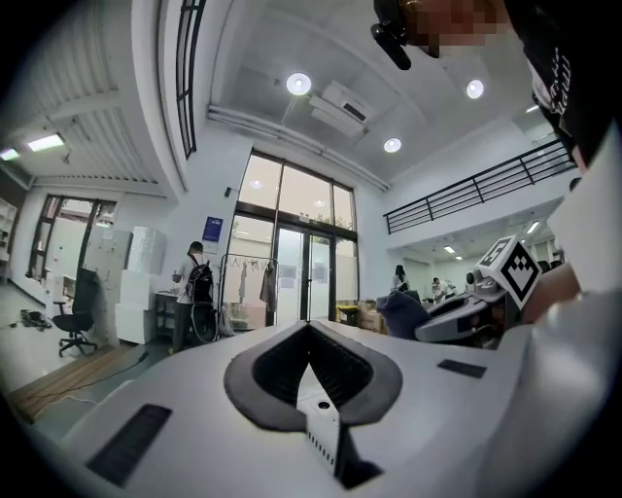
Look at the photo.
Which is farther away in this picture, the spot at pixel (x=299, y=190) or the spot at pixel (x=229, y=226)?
The spot at pixel (x=299, y=190).
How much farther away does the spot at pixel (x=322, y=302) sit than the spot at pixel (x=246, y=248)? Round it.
0.6 metres.
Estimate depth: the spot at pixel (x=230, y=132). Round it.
2.7 metres.
